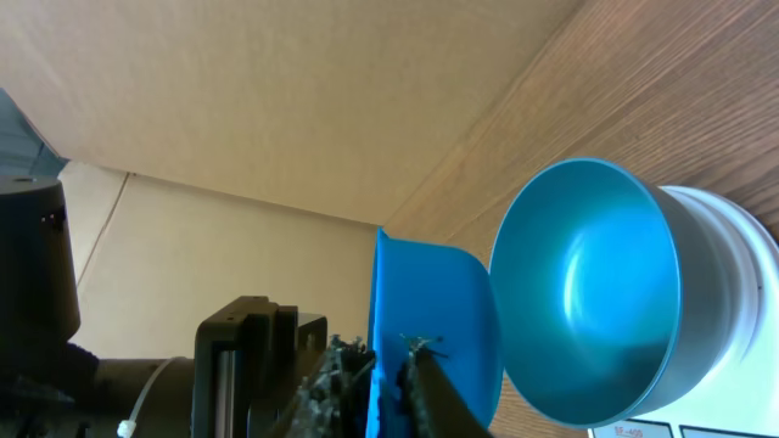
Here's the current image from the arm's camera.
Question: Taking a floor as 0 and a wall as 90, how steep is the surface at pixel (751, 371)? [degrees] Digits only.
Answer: 11

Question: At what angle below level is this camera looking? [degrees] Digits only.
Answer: 17

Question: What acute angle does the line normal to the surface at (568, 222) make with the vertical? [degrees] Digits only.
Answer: 63

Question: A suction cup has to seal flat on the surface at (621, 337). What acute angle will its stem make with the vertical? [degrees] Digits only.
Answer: 2

